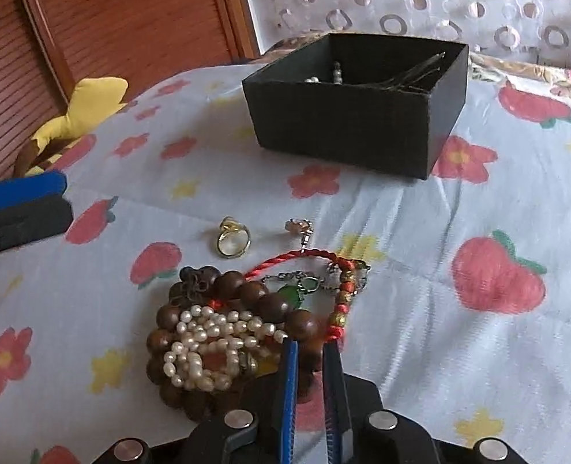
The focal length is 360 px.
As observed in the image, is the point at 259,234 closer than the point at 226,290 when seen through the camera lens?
No

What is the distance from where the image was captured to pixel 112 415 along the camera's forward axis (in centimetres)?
13.5

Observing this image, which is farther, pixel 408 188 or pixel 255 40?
pixel 255 40

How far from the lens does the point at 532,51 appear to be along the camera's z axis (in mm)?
1399

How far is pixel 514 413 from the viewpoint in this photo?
0.10 m

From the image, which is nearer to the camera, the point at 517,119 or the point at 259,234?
the point at 259,234

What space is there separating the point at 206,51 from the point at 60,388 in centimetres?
124.9

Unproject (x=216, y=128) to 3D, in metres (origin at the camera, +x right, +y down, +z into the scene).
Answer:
(-0.063, -0.095, 0.311)

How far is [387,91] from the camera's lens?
0.17 m

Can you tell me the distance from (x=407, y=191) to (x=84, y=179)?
297 mm

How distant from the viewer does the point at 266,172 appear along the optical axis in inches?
9.45

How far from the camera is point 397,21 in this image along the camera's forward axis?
5.577 feet

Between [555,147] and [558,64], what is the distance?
6.299ft

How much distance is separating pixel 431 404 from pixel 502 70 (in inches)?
47.66

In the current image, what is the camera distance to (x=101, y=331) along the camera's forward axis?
17.2 centimetres

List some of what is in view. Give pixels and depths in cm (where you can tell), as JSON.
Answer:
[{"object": "black box", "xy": [357, 104], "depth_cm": 18.8}, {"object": "flowered bedspread", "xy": [512, 197], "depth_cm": 17.9}, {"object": "gold ring", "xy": [232, 239]}, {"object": "red cord bracelet", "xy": [311, 256]}, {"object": "small earring", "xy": [299, 226], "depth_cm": 18.7}, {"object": "brown wooden bead bracelet", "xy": [255, 300]}]

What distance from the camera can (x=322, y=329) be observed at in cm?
14.6

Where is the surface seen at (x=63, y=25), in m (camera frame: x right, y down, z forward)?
(-0.569, -0.537, 0.658)
